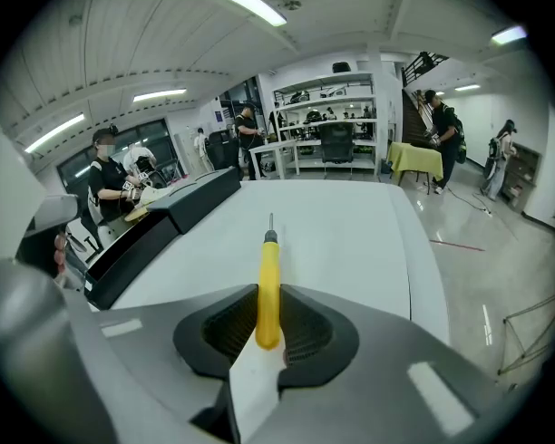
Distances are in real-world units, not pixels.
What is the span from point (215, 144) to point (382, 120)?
9.630 ft

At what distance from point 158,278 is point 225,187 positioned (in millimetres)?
278

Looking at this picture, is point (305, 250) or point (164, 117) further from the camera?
point (164, 117)

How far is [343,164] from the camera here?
8.180 feet

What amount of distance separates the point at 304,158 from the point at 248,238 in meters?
3.580

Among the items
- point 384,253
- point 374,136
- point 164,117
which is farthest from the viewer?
point 164,117

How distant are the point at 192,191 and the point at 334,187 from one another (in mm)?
330

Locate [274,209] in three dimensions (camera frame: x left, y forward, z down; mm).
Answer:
(6, 278, -25)

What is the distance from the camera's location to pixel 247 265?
17.4 cm

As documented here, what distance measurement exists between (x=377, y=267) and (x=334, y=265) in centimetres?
5.2

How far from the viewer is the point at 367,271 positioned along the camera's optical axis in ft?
0.446

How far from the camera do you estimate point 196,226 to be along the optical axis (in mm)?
275

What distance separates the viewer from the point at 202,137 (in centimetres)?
339.9

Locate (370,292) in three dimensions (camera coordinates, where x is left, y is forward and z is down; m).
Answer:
(-0.095, 0.117, 0.071)

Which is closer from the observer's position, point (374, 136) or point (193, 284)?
point (193, 284)

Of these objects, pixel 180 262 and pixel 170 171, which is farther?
pixel 170 171

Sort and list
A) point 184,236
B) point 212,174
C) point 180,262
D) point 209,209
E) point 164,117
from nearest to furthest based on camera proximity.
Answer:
1. point 180,262
2. point 184,236
3. point 209,209
4. point 212,174
5. point 164,117

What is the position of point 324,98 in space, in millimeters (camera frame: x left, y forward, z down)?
(-860, 1887, -2203)

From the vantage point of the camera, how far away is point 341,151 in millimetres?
1861

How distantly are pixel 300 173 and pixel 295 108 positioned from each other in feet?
4.736

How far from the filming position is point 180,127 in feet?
11.031

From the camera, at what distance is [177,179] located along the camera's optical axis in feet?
12.517

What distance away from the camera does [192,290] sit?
0.150 metres
